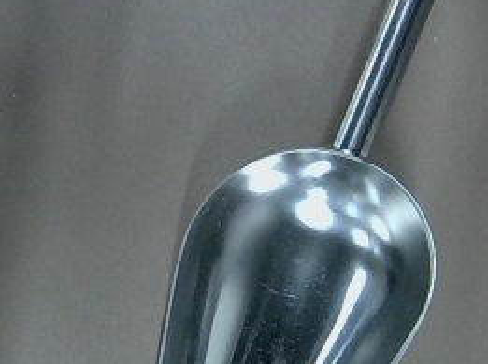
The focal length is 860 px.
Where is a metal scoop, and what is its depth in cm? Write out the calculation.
Location: (303, 277)
Endpoints: (260, 159), (432, 265)
Size in pixels = √((432 - 260)² + (265 - 159)²) = 202 px
Actual size ≈ 7.8 cm
Distance from the camera = focal length × actual size / size in pixels = 860 × 7.8 / 202 = 33.2 cm
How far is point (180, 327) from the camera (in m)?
0.352
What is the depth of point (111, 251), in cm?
37.2
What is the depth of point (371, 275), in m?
0.341
